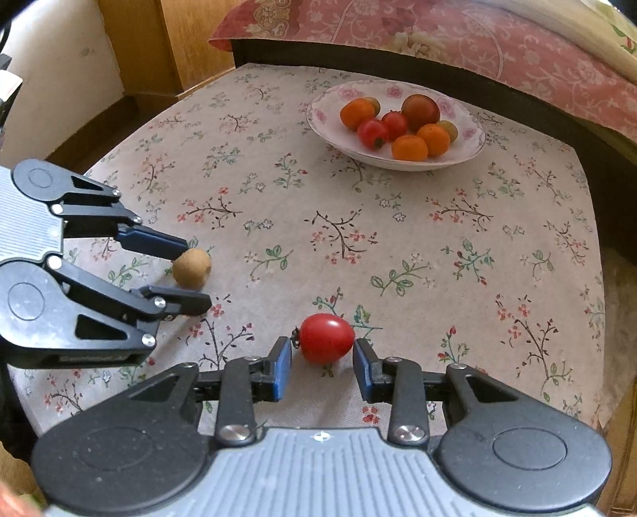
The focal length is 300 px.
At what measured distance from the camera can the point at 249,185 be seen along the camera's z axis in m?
0.255

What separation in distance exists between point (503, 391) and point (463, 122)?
303mm

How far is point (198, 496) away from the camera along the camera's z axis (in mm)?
37

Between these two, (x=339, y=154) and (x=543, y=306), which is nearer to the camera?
(x=543, y=306)

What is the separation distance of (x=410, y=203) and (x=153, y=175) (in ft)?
0.871

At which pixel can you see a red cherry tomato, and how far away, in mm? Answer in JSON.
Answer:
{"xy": [327, 338], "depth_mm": 137}

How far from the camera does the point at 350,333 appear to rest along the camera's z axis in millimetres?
142

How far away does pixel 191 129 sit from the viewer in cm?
32.0

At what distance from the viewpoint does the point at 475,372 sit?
0.268 feet

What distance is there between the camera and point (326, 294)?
0.641 feet

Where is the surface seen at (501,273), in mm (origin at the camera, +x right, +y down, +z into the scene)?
(135, -2, 194)

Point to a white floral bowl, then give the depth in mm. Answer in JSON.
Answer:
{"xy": [473, 131], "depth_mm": 249}

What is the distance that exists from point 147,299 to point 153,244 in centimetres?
5.2

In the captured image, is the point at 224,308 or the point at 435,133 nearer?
the point at 224,308

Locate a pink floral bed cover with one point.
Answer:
[477,35]

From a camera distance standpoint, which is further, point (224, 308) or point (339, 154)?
point (339, 154)

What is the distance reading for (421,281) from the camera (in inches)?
7.72

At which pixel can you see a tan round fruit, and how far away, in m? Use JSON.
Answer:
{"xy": [192, 267], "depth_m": 0.186}

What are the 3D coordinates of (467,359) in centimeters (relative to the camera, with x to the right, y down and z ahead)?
(9.1, 5.2, 16.4)

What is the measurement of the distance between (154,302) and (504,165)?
33.9 cm

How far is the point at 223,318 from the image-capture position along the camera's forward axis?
0.189 metres
